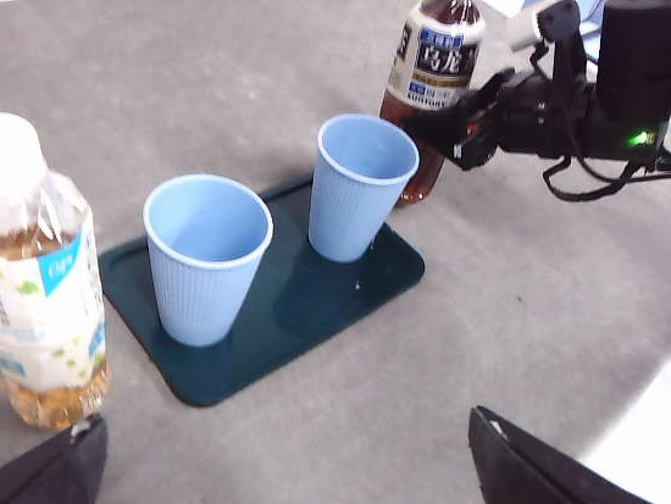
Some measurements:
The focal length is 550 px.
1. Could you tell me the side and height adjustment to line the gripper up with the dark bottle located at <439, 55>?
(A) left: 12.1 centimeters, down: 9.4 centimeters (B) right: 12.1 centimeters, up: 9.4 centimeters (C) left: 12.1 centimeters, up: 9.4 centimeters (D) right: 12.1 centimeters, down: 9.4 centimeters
B
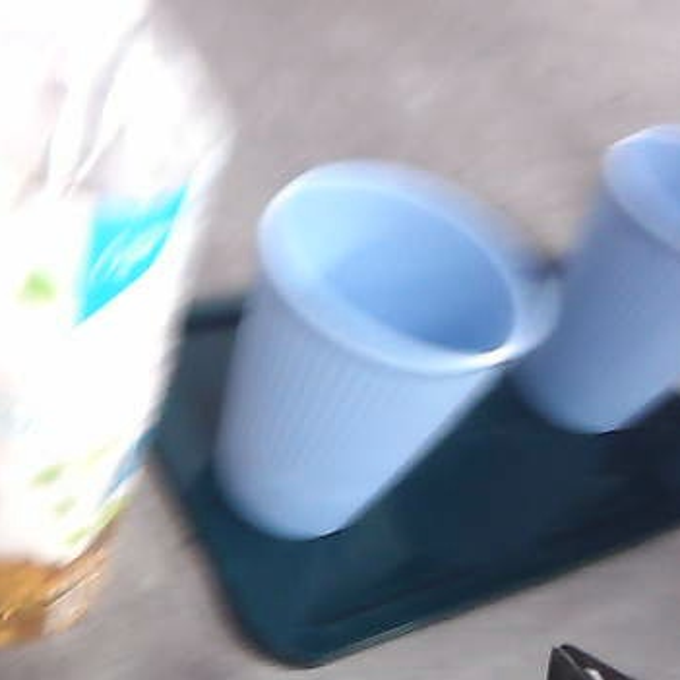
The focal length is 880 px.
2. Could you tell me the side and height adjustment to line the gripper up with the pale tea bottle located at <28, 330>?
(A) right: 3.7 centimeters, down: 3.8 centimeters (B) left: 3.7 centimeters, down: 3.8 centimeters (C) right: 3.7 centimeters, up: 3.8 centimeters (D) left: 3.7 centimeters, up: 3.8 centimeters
D
